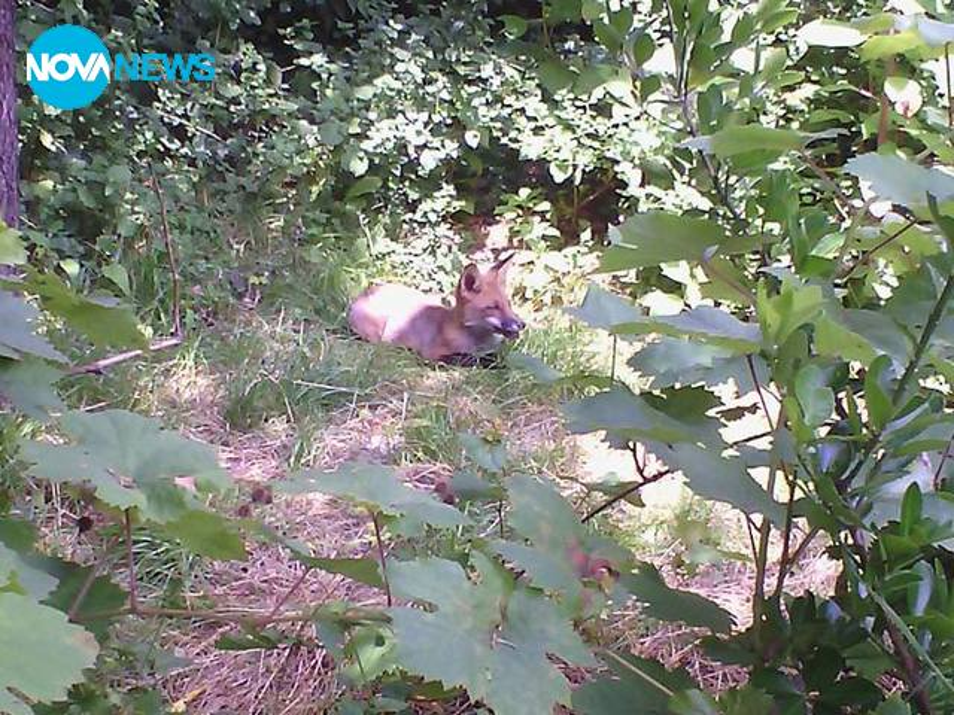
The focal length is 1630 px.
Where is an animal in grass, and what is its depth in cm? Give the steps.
Location: (441, 319)
Endpoints: (348, 321), (515, 313)
Size in the image = sqrt((515 - 348)**2 + (321 - 313)**2) = 167 px
Actual size ~ 49.1 cm
Depth = focal length * actual size / size in the image = 1630 * 49.1 / 167 = 479.2 cm
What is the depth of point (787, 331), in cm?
194.1
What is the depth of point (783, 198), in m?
2.148
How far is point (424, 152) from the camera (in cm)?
548.1
